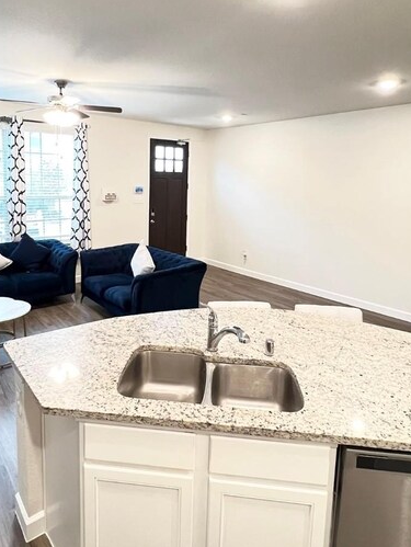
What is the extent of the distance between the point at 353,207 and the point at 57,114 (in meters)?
4.08

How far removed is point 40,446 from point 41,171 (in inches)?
181

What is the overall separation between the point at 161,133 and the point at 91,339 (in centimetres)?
550

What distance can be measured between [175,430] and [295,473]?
429 mm

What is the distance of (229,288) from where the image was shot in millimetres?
6144

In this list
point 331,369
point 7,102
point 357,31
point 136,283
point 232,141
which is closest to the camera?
point 331,369

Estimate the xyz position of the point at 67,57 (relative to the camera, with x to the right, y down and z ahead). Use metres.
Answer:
(-1.16, -1.82, 2.83)

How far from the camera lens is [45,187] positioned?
18.1 feet

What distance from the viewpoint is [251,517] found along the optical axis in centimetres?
148

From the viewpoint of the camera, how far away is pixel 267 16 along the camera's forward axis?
7.03ft

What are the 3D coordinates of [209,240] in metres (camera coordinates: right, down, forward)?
(0.06, -0.75, 7.73)

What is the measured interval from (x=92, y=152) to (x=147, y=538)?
5.41 metres

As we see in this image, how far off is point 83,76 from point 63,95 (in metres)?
0.29

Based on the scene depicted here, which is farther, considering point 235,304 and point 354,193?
point 354,193

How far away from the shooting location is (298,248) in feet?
20.2

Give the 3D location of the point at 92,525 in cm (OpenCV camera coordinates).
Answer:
(-44, 93, 154)

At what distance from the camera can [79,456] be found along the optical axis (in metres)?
1.48

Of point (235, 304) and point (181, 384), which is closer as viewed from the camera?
point (181, 384)

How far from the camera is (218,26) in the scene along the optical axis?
2.29 metres

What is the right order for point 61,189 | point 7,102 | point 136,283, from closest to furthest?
1. point 136,283
2. point 7,102
3. point 61,189

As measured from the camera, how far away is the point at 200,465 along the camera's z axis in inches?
57.0

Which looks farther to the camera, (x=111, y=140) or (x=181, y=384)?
(x=111, y=140)

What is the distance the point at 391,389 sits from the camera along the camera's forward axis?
5.32 feet
